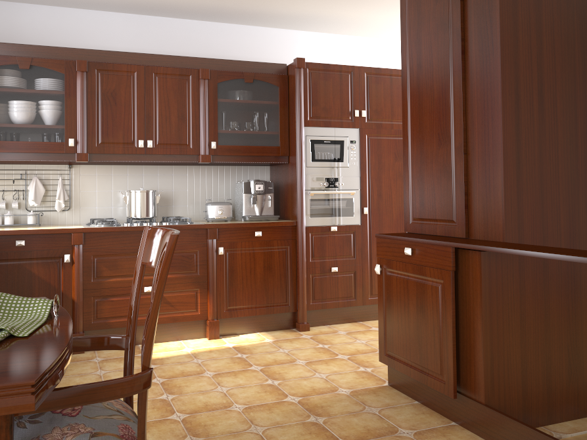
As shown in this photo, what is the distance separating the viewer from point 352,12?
448 centimetres

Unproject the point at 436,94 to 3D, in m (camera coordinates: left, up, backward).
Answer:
(-0.70, 0.61, -2.83)

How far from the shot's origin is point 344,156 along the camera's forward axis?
4537mm

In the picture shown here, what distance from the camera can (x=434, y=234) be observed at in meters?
2.89

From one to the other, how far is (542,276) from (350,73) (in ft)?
8.21

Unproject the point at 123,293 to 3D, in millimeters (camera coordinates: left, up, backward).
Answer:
(1143, -490, -3929)

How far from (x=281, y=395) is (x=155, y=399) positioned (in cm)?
63

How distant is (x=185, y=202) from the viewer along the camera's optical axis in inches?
183

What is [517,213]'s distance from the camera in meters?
2.50

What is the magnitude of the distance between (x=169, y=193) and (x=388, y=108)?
1.89 meters

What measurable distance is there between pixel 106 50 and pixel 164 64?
601 mm

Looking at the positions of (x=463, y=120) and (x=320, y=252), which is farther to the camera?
(x=320, y=252)

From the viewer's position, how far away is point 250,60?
189 inches

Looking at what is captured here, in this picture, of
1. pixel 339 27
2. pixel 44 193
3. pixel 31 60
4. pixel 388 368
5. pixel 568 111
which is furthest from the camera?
pixel 339 27

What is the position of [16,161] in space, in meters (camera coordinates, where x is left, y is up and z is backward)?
(1.82, 0.39, -3.79)

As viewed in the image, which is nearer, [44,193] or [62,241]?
[62,241]

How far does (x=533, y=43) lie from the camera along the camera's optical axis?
250 cm

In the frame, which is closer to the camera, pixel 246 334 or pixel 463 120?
pixel 463 120

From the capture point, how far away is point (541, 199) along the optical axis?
2542 millimetres

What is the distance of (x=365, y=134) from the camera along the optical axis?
15.1 feet

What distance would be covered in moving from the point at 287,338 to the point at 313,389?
42.4 inches

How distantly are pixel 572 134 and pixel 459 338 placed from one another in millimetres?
1040

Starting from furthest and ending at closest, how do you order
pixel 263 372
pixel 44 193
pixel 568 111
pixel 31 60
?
pixel 44 193
pixel 31 60
pixel 263 372
pixel 568 111
